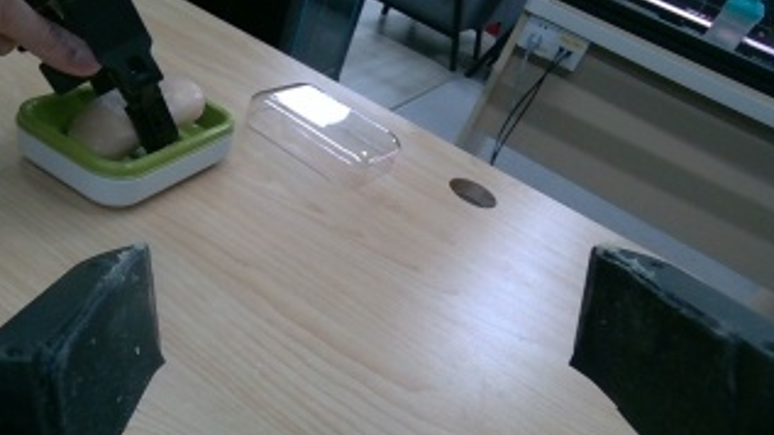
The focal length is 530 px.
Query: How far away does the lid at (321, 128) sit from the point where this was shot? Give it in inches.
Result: Relative to the camera, the lid at (321, 128) sits at a depth of 17.7 inches.
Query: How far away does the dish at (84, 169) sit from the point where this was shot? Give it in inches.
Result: Relative to the camera, the dish at (84, 169) sits at a depth of 12.4 inches.
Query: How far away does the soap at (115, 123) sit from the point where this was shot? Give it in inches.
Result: Relative to the camera, the soap at (115, 123) sits at a depth of 13.0 inches.
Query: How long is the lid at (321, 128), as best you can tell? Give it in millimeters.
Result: The estimate for the length of the lid at (321, 128) is 126 millimeters.
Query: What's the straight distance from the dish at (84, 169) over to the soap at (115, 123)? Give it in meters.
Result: The dish at (84, 169) and the soap at (115, 123) are 0.037 meters apart.
